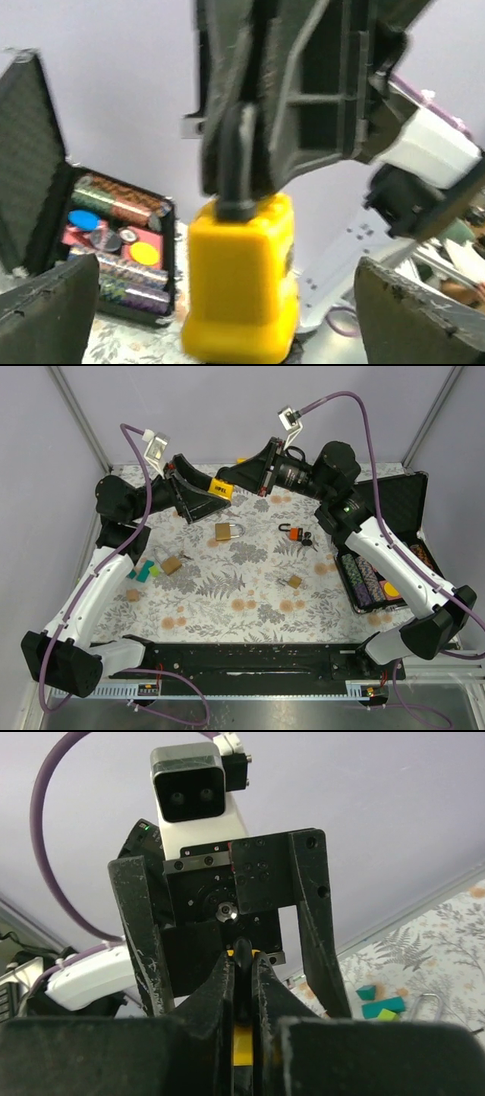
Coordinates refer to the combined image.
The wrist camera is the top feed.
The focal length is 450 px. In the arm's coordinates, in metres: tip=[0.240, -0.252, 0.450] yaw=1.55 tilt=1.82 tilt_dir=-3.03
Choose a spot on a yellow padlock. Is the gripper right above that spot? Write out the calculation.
Yellow padlock: at (240, 276)
Where the gripper would land: (222, 264)
Error right in the image ≈ -0.008 m, ignoring height (the point only appears right of the landing spot because of the viewpoint)
Error up in the image ≈ -0.035 m
Image right, in the arm's axes = (cos(yaw), sin(yaw)) = (cos(1.55), sin(1.55)) = (0.021, 1.000)
Image up, in the arm's axes = (-sin(yaw), cos(yaw)) = (-1.000, 0.021)
Move = error right × image right + error up × image up = -0.008 × (0.021, 1.000) + (-0.035) × (-1.000, 0.021) = (0.035, -0.009) m
Target = tip + move = (0.240, -0.252) + (0.035, -0.009) = (0.275, -0.261) m
Length of the move = √(0.035² + (-0.009)²) = 0.036 m
Lined up (within 0.02 m)? 0.036 ≥ 0.02, so no
